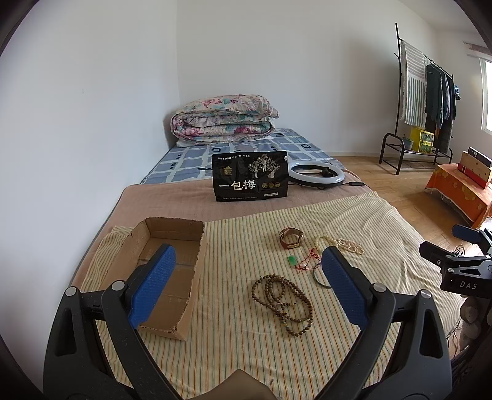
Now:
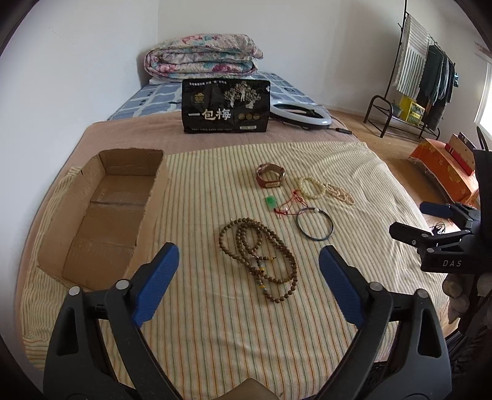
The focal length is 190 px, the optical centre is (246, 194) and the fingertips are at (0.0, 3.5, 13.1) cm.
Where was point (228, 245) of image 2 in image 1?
[259, 296]
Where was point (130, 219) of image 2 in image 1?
[178, 276]
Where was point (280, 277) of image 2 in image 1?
[299, 317]
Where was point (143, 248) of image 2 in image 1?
[192, 299]
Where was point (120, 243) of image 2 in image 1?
[171, 294]
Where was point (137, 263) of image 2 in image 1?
[188, 309]
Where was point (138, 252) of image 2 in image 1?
[190, 302]
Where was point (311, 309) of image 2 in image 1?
[324, 340]
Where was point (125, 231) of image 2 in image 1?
[175, 285]
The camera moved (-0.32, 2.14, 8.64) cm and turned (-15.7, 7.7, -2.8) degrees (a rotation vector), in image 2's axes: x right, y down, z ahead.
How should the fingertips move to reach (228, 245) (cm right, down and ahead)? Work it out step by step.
Match in image 1: (259, 296)
Lens distortion: too large to triangulate
Depth ≈ 26.6 cm
Right of the camera ≈ -2.6 cm
Down from the camera ≈ 7.4 cm
From the fingertips = (right, down, depth) − fingertips = (-2.6, 7.4, 26.6) − (0.0, 3.5, 13.1) = (-2.6, 3.9, 13.5) cm
Between the fingers? no
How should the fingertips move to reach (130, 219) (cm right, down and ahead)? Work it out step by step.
Match in image 1: (178, 276)
Lens distortion: too large to triangulate
Depth ≈ 26.8 cm
Right of the camera ≈ -19.1 cm
Down from the camera ≈ 4.1 cm
From the fingertips = (right, down, depth) − fingertips = (-19.1, 4.1, 26.8) − (0.0, 3.5, 13.1) = (-19.1, 0.6, 13.7) cm
Between the fingers? no
